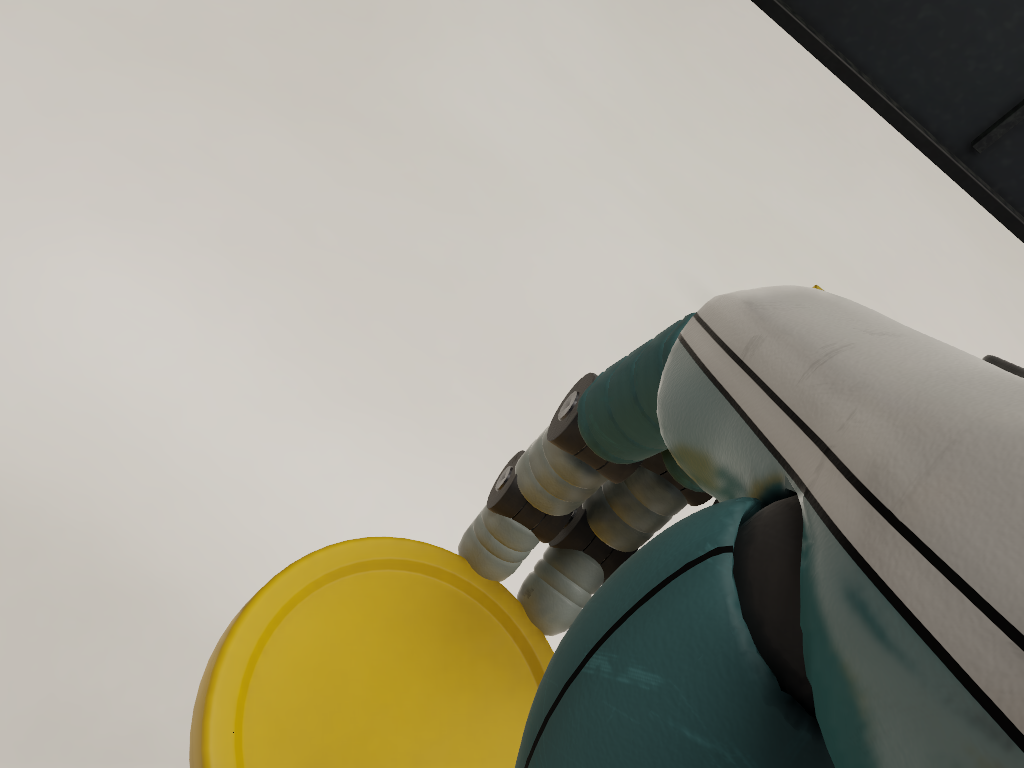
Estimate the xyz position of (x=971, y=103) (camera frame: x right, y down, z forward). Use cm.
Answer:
(197.0, -120.2, 407.8)

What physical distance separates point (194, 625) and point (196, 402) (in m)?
0.097

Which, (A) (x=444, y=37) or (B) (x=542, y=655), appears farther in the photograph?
(A) (x=444, y=37)

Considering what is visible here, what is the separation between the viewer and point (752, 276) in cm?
74.7

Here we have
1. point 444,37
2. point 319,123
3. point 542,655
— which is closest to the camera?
point 542,655

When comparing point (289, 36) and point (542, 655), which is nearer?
point (542, 655)

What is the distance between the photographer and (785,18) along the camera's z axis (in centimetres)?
400.7

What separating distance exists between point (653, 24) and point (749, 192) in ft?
0.702

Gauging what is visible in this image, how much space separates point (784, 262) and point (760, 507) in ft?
2.404

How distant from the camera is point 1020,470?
6.8cm

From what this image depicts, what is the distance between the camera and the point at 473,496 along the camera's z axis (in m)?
0.455

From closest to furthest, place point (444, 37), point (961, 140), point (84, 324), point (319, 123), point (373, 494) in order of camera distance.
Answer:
point (84, 324), point (373, 494), point (319, 123), point (444, 37), point (961, 140)

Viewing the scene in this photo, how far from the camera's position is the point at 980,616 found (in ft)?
0.207

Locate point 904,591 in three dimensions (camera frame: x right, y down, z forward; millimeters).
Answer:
(28, 15, 68)

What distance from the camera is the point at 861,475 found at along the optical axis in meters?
0.080

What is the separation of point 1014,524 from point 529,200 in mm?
575

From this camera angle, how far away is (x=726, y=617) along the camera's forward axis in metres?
0.086

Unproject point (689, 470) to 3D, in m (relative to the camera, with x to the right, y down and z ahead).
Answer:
(0.023, 0.011, 0.122)

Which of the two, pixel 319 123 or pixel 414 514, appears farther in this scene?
pixel 319 123

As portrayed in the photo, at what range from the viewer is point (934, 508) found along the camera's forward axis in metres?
0.071

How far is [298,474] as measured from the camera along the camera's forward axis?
40.6 cm

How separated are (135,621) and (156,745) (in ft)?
0.142

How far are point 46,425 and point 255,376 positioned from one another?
0.092 meters
